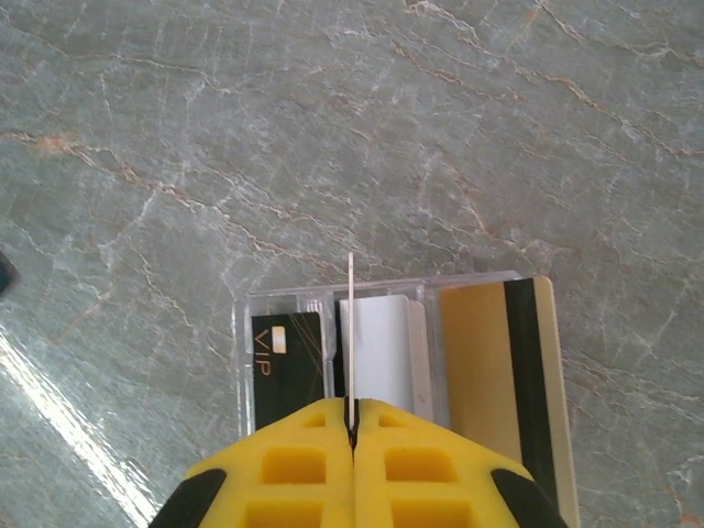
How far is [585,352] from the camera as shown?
20.5 centimetres

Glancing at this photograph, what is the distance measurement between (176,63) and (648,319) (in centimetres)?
27.3

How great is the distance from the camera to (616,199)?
21.4cm

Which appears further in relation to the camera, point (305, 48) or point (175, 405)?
point (305, 48)

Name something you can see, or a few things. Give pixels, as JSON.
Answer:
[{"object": "black card", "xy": [288, 369]}, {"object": "orange-brown card", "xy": [479, 352]}, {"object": "thin card", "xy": [350, 319]}, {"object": "white card", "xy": [381, 340]}]

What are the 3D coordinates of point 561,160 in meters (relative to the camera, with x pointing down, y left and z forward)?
(-0.051, -0.104, 0.217)

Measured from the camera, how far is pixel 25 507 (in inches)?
7.88

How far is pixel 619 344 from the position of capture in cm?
20.6

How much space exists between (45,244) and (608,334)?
0.283m

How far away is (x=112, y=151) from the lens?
0.221m

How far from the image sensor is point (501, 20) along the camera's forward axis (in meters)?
0.226

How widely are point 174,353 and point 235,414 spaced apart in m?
0.042

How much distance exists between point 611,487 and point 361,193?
18.2 cm

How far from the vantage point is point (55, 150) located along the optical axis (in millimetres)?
221

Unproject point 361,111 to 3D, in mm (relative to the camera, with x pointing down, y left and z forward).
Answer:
(-77, -2, 221)

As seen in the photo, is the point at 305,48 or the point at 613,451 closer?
the point at 613,451

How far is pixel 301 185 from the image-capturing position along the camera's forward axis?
217 millimetres
